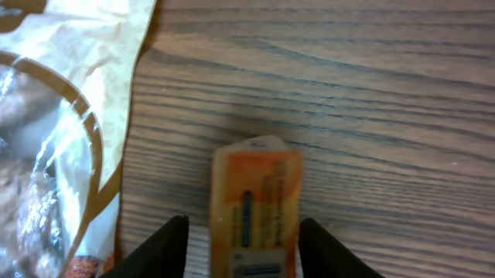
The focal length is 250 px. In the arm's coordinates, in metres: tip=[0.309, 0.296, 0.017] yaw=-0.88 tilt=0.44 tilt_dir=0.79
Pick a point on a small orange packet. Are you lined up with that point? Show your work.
Small orange packet: at (257, 205)
Going straight down, the gripper lands at: (244, 230)
Gap right in the picture ≈ 0.004 m
Gap up in the picture ≈ 0.015 m
Picture right, in the arm's axes = (cos(yaw), sin(yaw)) = (cos(-0.88), sin(-0.88)) = (0.637, -0.771)
Picture up, in the arm's axes = (-sin(yaw), cos(yaw)) = (0.771, 0.637)
Move = gap right * picture right + gap up * picture up = 0.004 * (0.637, -0.771) + 0.015 * (0.771, 0.637) = (0.014, 0.006) m
Goal = tip + move = (0.309, 0.296) + (0.014, 0.006) = (0.323, 0.302) m
Length of the move = sqrt(0.014^2 + 0.006^2) = 0.015 m
Lined up (within 0.02 m)? 0.015 < 0.02, so yes
